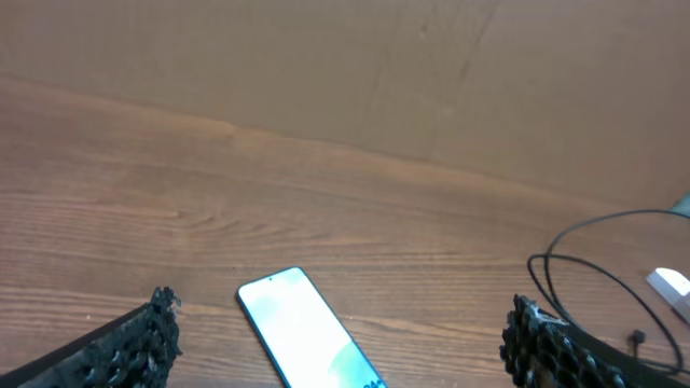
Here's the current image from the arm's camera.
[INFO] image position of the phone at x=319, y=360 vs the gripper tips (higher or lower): lower
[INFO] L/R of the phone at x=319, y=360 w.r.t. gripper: left
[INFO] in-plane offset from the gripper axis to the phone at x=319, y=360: left by 0.9 inches and down by 7.7 inches
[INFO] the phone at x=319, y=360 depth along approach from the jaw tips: 5.6 inches
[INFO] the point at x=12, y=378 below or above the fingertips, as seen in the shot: below
